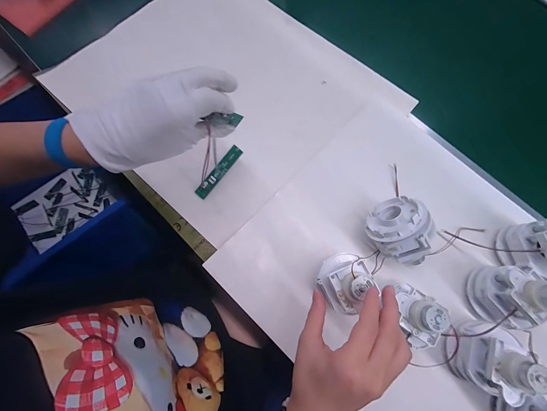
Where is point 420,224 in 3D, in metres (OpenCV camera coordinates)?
(0.161, 0.020, 0.264)

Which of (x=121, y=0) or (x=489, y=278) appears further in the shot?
(x=121, y=0)

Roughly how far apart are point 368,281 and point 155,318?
0.907ft

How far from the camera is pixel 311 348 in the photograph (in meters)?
0.218

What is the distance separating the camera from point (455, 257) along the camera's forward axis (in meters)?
0.326

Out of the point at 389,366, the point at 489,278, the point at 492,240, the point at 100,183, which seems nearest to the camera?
the point at 389,366

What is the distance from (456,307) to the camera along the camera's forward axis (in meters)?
0.311

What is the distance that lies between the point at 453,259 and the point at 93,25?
0.692 m

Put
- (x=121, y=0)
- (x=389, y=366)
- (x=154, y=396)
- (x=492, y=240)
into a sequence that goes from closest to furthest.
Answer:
1. (x=389, y=366)
2. (x=154, y=396)
3. (x=492, y=240)
4. (x=121, y=0)

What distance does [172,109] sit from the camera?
0.217m

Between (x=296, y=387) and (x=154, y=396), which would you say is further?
(x=154, y=396)

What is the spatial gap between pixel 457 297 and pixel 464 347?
0.062 m

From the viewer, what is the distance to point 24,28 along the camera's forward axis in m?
0.413

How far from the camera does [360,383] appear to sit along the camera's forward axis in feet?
0.597

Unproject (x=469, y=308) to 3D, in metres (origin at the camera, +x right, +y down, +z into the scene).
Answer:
(0.251, 0.131, 0.308)

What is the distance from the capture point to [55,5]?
16.45 inches

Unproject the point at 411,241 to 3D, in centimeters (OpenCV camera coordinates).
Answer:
(15.6, 4.0, 27.3)

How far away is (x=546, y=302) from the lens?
24.5 cm

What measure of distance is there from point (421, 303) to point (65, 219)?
101.3 cm

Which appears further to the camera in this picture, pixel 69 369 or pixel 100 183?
pixel 100 183

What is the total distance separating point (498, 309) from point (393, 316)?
179 millimetres

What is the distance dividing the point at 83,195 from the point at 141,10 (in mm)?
649

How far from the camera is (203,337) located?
373mm
